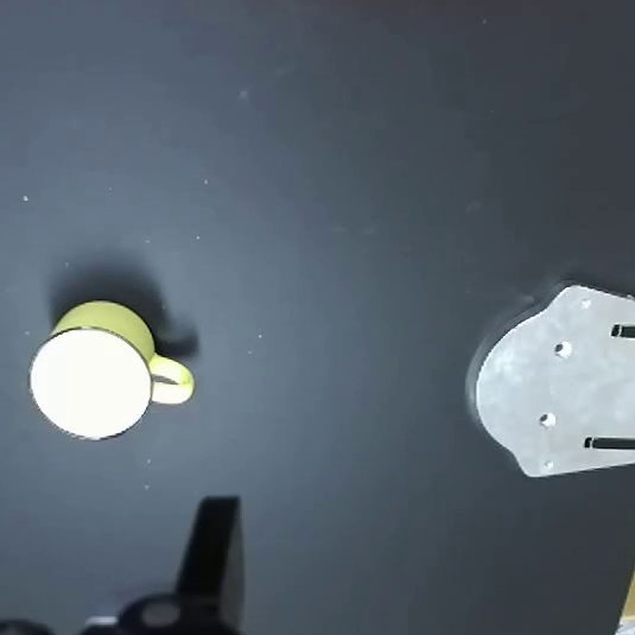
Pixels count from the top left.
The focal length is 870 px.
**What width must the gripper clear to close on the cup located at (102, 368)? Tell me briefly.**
My estimate is 0.108m.

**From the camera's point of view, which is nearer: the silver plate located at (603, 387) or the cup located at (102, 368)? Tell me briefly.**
The cup is nearer.

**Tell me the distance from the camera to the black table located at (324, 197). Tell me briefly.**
Approximately 0.719m.

